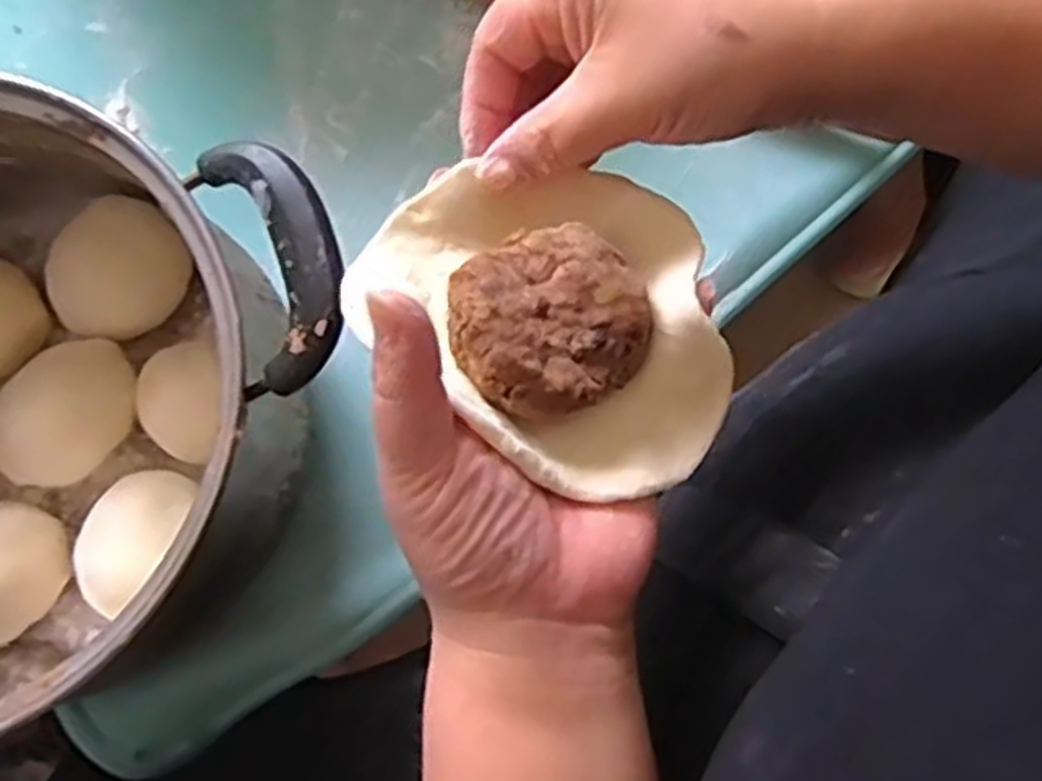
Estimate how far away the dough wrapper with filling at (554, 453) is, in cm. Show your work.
Opposite edges: (352, 331), (721, 334)
True size ~ 11.0 cm
Size in the image = sqrt((721 - 352)**2 + (334 - 331)**2) = 369 px
Focal length ~ 960 px
Distance from the camera = focal length * true size / size in the image = 960 * 11.0 / 369 = 28.6 cm
